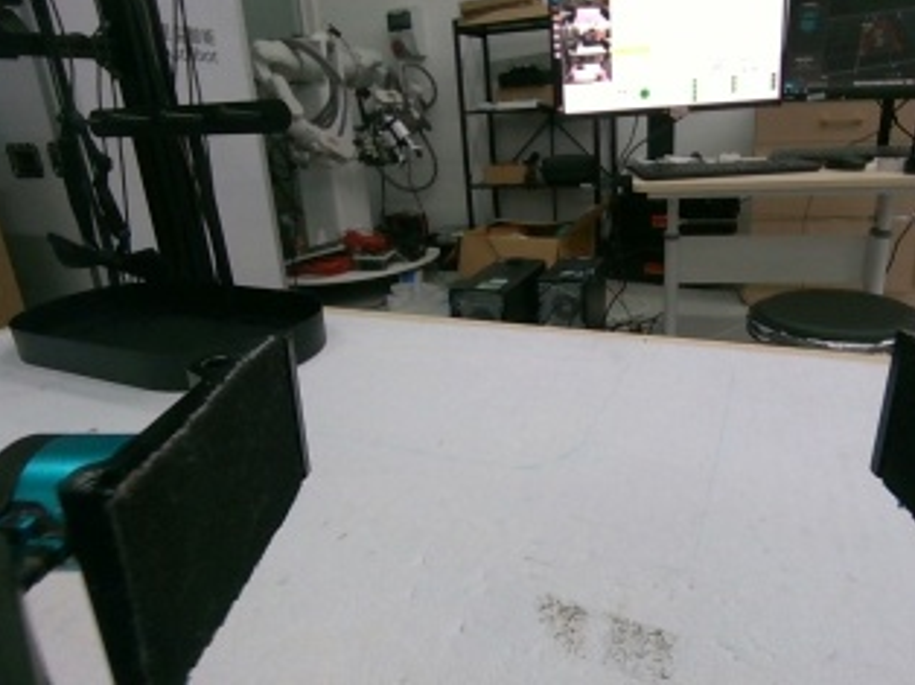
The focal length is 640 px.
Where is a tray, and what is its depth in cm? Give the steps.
Position in the image: (167, 336)
Edges: (13, 336), (324, 336)
Apparent span = 324 - 13 = 311 px
Physical span ≈ 25.5 cm
Depth = focal length × physical span / apparent span = 640 × 25.5 / 311 = 52.5 cm
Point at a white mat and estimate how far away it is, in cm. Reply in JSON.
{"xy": [604, 479], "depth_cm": 31.6}
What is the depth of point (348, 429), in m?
0.379
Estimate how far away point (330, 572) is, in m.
0.259
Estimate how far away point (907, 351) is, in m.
0.083
